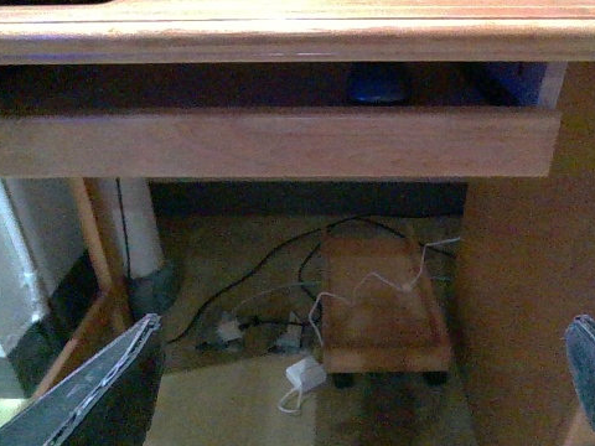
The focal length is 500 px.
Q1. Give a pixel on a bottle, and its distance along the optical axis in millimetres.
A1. I can't find the bottle in this picture.

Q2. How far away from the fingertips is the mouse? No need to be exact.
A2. 292 mm.

